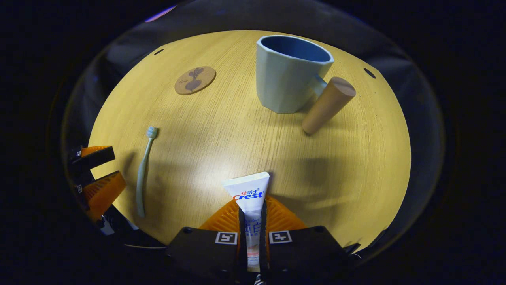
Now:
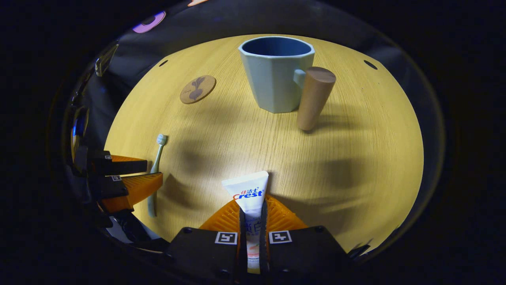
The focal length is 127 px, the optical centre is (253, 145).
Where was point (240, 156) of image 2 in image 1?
[241, 154]
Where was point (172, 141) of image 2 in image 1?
[164, 135]
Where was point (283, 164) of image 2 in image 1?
[284, 165]
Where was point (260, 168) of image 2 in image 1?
[261, 169]
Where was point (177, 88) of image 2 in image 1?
[172, 78]
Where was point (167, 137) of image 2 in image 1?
[158, 130]
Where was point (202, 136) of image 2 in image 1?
[199, 131]
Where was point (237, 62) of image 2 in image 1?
[240, 56]
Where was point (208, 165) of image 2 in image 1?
[205, 163]
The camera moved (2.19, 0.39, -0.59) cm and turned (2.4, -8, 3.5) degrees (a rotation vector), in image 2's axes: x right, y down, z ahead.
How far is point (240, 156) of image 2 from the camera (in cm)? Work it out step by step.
Same point in image 1: (241, 154)
Lens distortion: small
Without the rotation = (241, 154) rotated by (-2.4, 8, -3.5) degrees = (259, 160)
Shift in x = 259 - 240 = 19 px
Pixels from centre = 259 - 253 = 6 px
Depth = (focal length * move right - pixels from centre * move ahead) / shift = (127 * 2.19 - 6 * (-0.59)) / 19 = (278.13 - (-3.54)) / 19 = 281.67 / 19 = 14.8 cm
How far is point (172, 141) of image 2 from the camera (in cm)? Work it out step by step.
Same point in image 1: (164, 135)
Lens distortion: too large to triangulate
Depth by eye ≈ 17.2 cm
